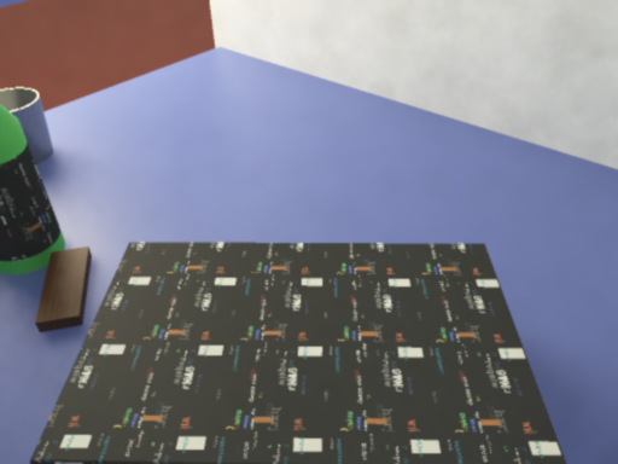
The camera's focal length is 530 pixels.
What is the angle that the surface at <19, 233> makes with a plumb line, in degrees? 0
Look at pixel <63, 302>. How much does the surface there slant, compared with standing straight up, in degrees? 90
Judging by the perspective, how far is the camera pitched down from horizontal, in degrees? 38
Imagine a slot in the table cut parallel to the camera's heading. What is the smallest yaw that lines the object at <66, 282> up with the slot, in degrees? 13
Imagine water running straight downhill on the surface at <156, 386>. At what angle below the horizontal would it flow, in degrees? 0
